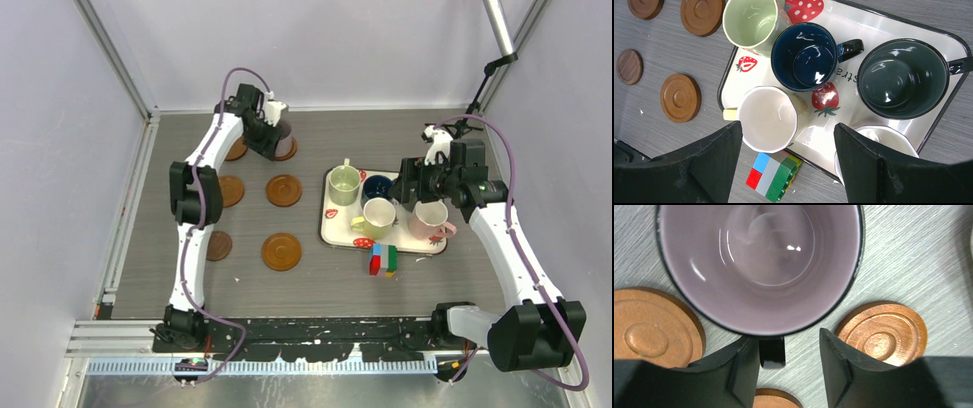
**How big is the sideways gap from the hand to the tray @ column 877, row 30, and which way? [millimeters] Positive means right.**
+137

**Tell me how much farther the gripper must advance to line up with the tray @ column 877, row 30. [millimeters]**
187

